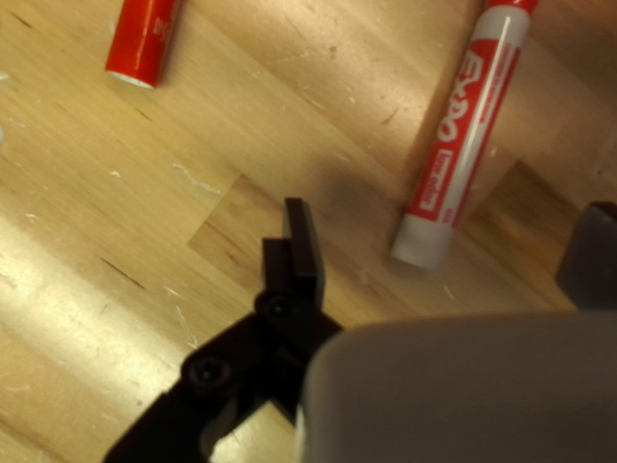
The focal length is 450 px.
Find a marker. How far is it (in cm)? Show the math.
Position in the image: (465, 129)
Edges: (441, 120), (488, 138)
Span in the image = √((488 − 441)² + (138 − 120)²) = 50 px
Actual span ≈ 1.7 cm
Depth = focal length × actual span ÷ span in the image = 450 × 1.7 ÷ 50 = 15.3 cm
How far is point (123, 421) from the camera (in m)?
0.183
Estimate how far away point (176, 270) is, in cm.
17.6
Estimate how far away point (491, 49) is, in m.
0.155
